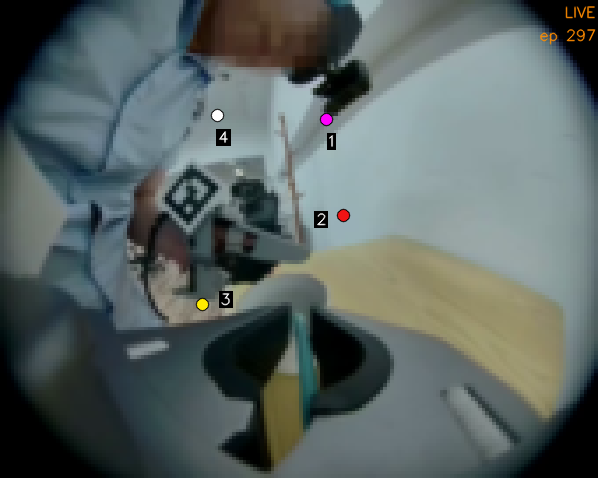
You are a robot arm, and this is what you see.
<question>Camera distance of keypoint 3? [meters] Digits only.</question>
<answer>1.271</answer>
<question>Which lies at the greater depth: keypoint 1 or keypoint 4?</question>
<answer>keypoint 4</answer>
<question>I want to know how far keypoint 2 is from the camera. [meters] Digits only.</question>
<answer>0.888</answer>
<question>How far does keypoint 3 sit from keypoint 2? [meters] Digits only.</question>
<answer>1.658</answer>
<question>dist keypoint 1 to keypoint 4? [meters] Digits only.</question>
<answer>3.448</answer>
